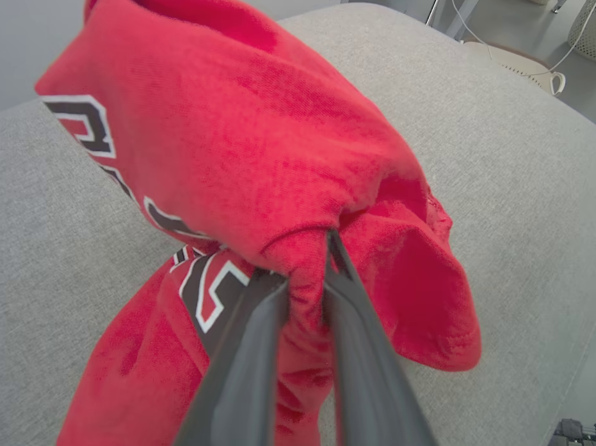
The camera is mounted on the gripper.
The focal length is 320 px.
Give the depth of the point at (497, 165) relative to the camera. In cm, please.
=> Approximately 30.5 centimetres.
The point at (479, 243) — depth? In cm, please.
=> The depth is 25.2 centimetres.
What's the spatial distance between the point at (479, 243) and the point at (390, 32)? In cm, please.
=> 35.7 centimetres
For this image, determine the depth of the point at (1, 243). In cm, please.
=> It's roughly 19.2 centimetres from the lens.
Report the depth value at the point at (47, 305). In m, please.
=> It's about 0.176 metres away.
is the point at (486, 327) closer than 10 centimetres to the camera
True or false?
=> false
